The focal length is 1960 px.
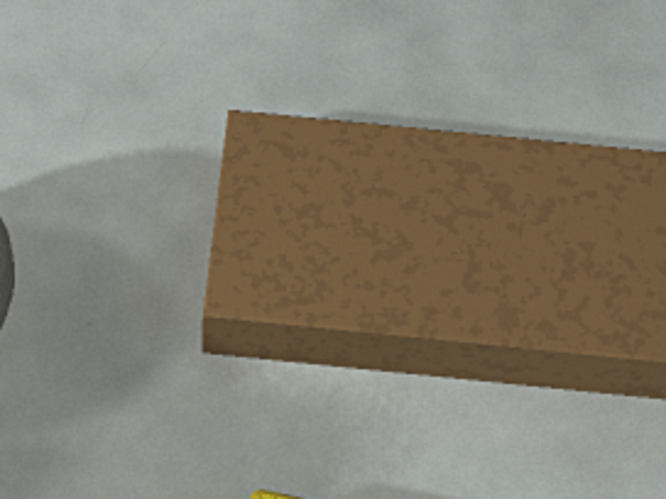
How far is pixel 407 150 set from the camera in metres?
0.573

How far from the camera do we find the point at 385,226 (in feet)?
1.833

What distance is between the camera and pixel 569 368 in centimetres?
55.0

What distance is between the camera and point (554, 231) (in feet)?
1.844

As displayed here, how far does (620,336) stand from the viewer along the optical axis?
1.789 feet

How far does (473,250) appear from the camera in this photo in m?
0.557

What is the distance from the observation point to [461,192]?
1.860ft

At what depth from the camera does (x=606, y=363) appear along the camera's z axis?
21.48 inches
